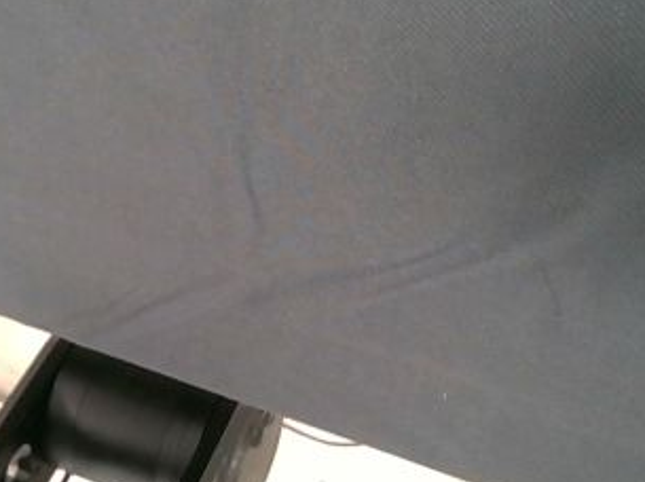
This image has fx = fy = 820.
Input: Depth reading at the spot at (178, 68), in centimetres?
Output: Approximately 20.1 centimeters.
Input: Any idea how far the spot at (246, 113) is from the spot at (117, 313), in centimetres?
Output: 10.2 centimeters
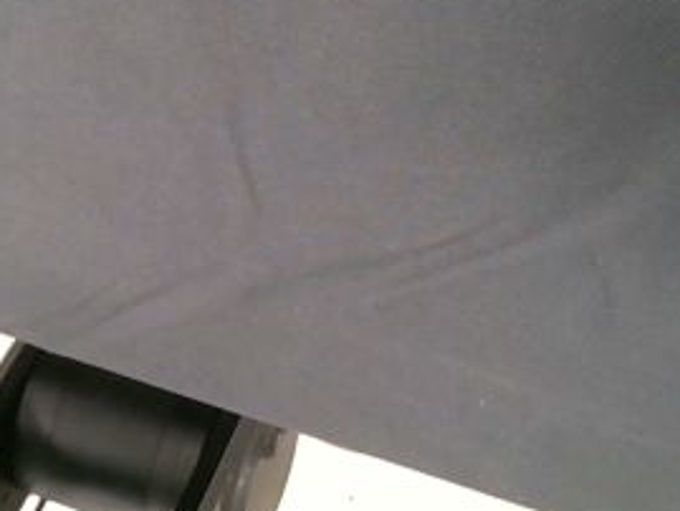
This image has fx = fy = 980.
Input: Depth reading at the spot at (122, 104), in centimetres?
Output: Approximately 21.9 centimeters.
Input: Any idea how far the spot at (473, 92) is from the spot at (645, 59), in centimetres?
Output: 3.2 centimeters
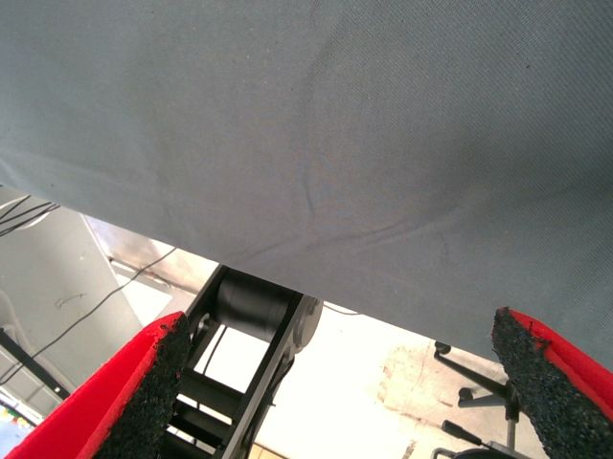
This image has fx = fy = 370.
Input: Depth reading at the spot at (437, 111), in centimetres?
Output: Approximately 15.8 centimeters.
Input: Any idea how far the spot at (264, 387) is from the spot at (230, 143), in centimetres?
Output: 40.8 centimeters
